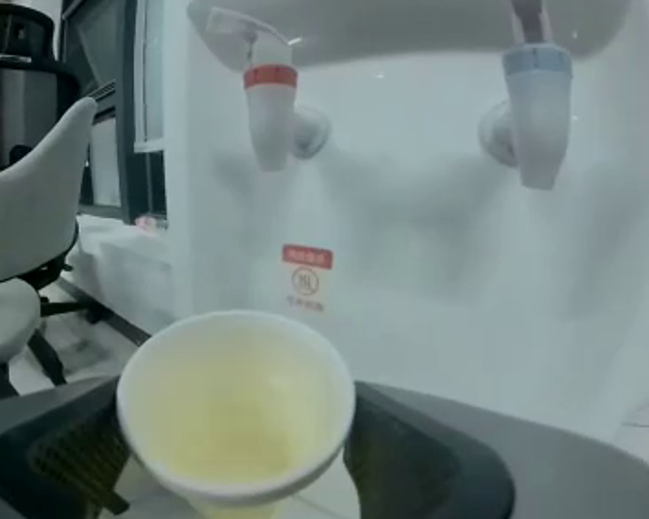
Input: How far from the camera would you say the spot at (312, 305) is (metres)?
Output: The distance from the camera to the spot at (312, 305) is 0.186 m.
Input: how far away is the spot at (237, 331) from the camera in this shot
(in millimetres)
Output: The camera sees the spot at (237, 331) at a depth of 91 mm.
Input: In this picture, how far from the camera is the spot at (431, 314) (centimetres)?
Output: The estimated depth of the spot at (431, 314) from the camera is 16.1 cm.
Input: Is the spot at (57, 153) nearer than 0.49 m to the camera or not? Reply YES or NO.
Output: YES
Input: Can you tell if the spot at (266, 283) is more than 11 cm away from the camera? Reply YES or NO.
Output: YES
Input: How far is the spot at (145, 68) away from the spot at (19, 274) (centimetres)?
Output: The direct distance between the spot at (145, 68) and the spot at (19, 274) works out to 127.0 cm.
